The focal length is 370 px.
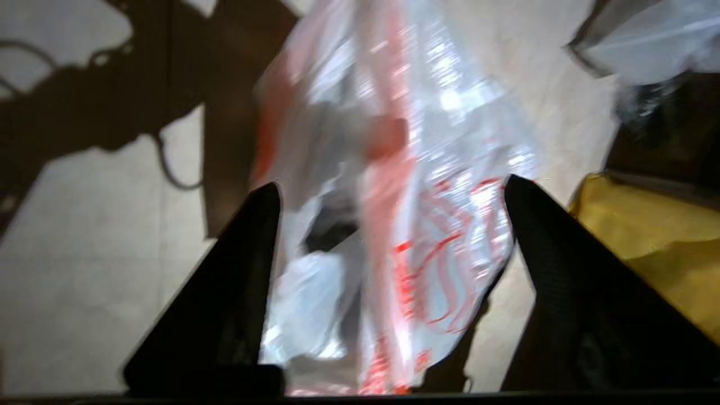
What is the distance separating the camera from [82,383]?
1.884 ft

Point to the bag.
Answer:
(405, 224)

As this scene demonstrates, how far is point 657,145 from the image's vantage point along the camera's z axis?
71.9 cm

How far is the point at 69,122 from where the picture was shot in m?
0.451

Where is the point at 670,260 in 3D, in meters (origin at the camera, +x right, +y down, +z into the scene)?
(0.536, 0.090, 0.622)

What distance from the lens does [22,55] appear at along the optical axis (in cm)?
41.5

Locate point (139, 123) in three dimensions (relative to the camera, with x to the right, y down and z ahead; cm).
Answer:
(-28.7, -11.0, 47.7)

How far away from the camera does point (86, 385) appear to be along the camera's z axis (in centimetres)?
57.7

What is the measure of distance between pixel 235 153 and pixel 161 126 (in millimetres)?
100

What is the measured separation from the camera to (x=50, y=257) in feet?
1.630

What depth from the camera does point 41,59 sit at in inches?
16.61

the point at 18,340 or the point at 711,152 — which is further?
the point at 711,152

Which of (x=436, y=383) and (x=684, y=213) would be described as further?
(x=436, y=383)

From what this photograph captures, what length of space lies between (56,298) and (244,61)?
1.406ft

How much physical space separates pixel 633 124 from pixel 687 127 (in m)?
0.082

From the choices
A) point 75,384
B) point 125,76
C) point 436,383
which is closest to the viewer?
point 125,76

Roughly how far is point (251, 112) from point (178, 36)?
12.5 cm

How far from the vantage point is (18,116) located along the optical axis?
0.432 m
